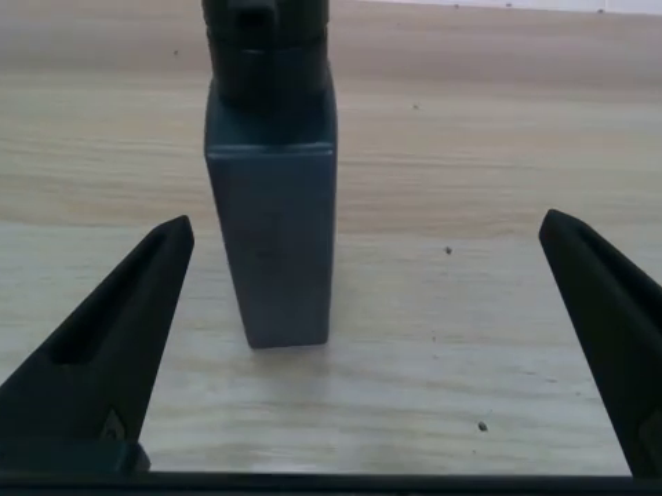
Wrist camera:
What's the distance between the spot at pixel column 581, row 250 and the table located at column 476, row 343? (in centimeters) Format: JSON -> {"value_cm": 10.8}
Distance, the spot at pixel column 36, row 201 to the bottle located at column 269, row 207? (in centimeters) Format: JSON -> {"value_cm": 18.8}
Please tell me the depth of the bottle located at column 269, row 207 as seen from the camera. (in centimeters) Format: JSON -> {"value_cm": 12.8}
